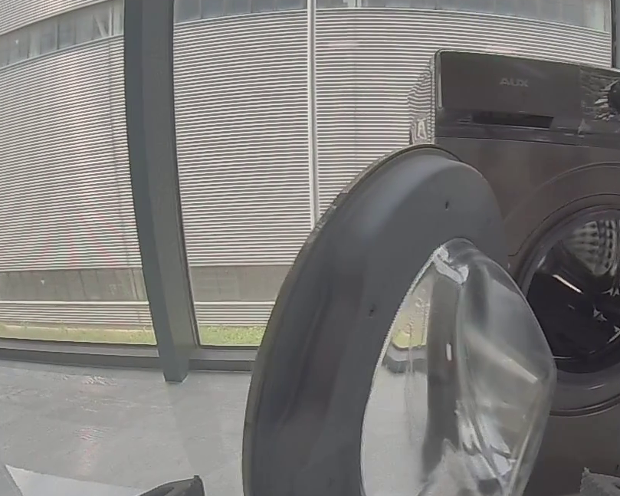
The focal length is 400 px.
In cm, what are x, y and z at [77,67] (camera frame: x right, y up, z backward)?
(-79.8, 60.6, -122.4)

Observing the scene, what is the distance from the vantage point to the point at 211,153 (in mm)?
1252

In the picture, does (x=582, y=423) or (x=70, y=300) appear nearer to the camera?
(x=582, y=423)

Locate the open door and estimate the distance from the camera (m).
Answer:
(384, 386), 0.271 m

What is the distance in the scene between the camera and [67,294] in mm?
1453

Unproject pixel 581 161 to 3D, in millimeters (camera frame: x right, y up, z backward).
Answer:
(389, 135, -492)

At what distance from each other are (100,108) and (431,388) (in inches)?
54.10

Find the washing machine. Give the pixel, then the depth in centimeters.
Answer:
(597,275), 63.1 centimeters

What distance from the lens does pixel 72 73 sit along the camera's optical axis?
123.2 cm

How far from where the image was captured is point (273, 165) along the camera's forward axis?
1231mm

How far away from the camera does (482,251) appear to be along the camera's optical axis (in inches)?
15.87

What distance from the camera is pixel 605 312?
648mm

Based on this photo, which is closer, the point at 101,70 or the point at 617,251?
the point at 617,251

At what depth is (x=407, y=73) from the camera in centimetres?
111.0

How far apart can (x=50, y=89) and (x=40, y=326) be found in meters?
0.920

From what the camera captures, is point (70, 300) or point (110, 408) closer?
point (110, 408)

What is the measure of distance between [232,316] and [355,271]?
1181 mm

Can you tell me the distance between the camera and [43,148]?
1316 millimetres

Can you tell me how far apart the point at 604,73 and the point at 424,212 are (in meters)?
0.446
